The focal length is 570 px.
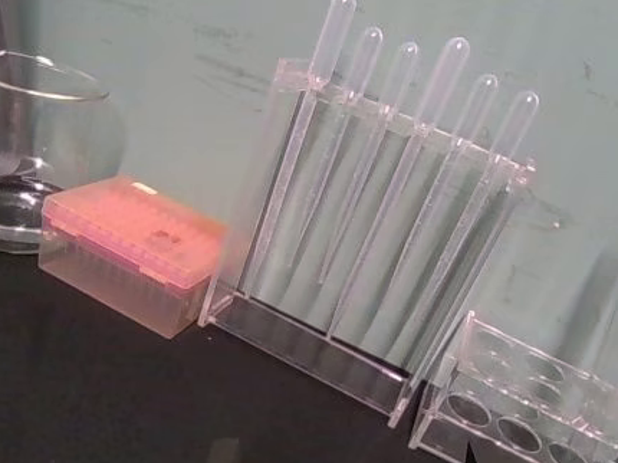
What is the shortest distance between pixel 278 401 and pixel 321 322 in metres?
0.10

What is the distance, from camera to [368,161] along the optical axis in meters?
0.39

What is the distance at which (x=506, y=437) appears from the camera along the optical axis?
35.9cm

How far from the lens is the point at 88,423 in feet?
0.94

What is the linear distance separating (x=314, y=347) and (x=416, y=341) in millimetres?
77

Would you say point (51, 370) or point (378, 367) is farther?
point (378, 367)

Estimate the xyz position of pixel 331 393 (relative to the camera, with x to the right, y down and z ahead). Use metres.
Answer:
(0.015, 0.109, 0.373)

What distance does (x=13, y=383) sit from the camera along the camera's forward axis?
29.6cm

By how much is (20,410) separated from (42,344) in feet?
0.18

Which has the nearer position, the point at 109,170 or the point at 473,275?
the point at 473,275

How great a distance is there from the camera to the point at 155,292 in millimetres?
364

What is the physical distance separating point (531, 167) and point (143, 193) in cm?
27.3

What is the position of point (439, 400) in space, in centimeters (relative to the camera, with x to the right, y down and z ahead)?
(8.0, 10.4, 33.8)

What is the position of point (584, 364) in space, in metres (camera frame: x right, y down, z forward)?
(0.196, 0.095, 0.389)

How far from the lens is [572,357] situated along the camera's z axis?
15.32 inches

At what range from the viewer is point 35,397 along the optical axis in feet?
0.96

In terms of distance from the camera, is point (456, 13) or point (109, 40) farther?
point (109, 40)

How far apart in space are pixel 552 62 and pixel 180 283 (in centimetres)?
26.4

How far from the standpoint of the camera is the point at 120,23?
42.9cm

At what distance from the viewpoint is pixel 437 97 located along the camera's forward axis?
0.37 meters

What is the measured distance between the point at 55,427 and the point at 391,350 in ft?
0.80
